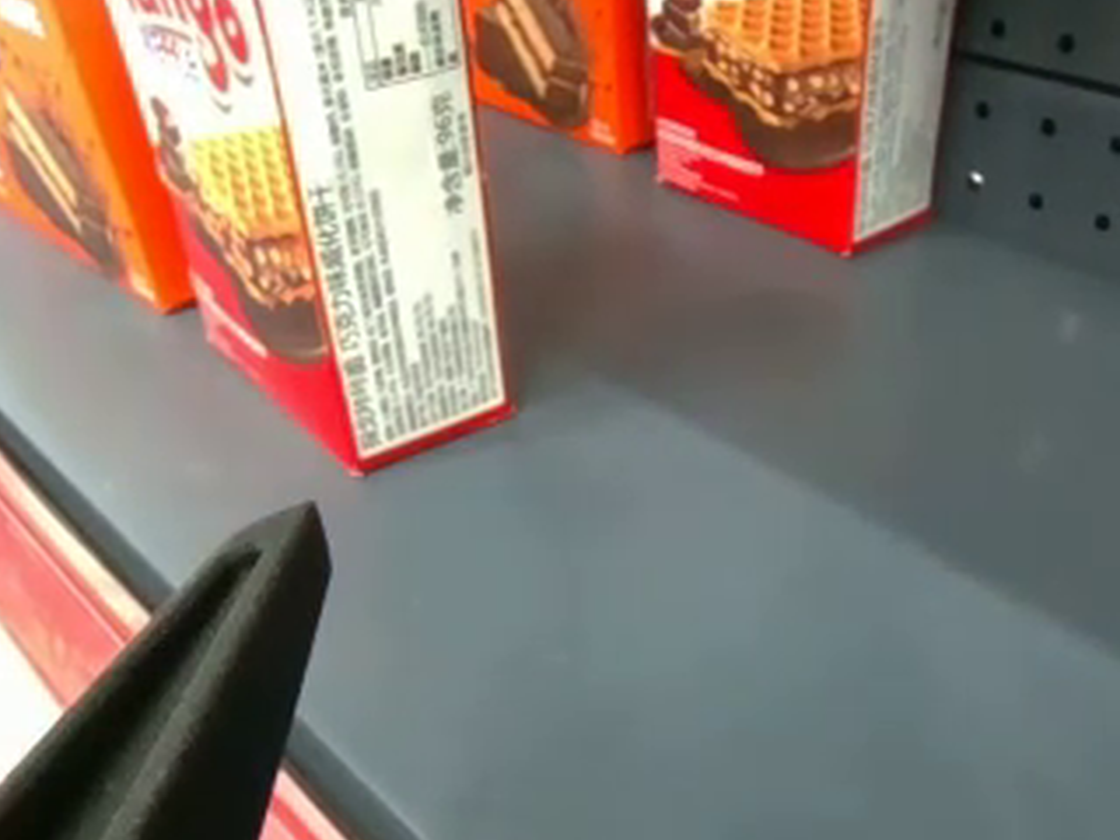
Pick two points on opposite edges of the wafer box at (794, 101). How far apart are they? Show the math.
Physical span ~ 10.8 cm
Edges: (656, 101), (939, 101)
Span in the image = 939 - 656 = 283 px
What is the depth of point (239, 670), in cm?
10.0
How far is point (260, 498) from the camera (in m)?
0.309
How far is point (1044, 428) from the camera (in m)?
0.332
